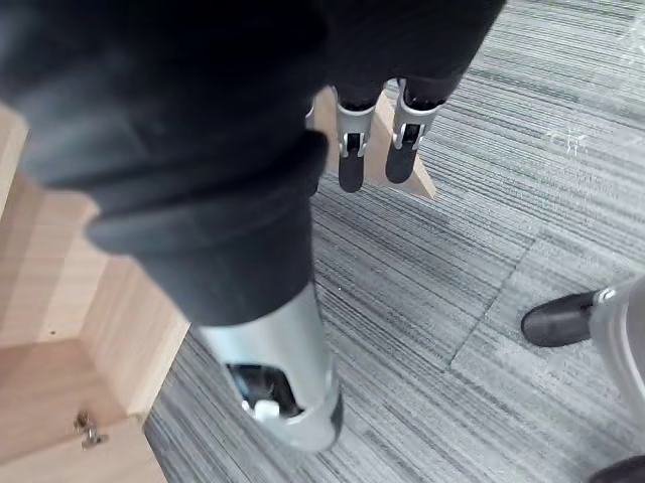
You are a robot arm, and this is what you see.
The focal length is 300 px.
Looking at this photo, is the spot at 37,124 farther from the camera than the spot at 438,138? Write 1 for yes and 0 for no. 0
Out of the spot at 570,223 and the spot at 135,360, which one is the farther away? the spot at 135,360
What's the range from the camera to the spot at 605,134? 0.473 m
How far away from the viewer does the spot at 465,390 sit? 0.536 m
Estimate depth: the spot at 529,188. 0.520 m
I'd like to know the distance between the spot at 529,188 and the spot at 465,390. 0.367 m
